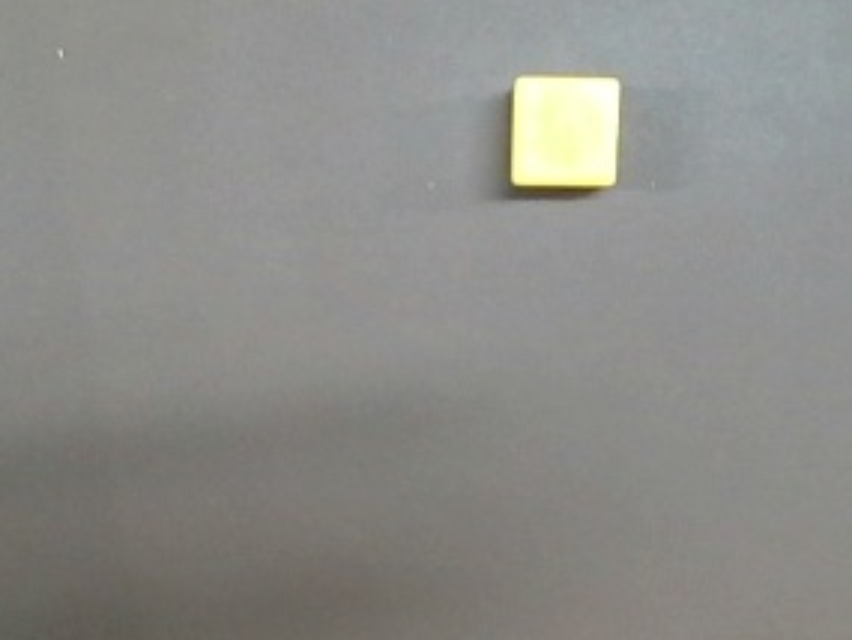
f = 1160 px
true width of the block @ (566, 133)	2.1 inches
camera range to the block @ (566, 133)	21.6 inches
